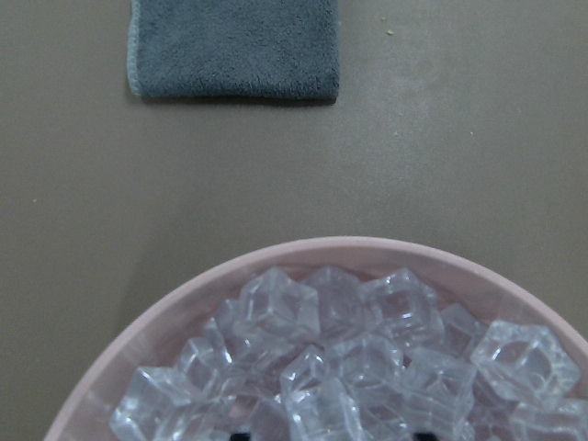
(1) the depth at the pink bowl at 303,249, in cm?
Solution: 14.9 cm
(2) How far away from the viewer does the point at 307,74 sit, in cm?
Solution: 24.9 cm
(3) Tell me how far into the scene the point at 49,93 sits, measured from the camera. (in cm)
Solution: 25.3 cm
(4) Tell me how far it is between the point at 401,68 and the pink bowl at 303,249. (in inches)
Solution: 6.7 in
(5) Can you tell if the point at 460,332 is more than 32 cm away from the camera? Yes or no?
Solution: no
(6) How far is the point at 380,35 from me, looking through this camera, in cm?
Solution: 27.1 cm
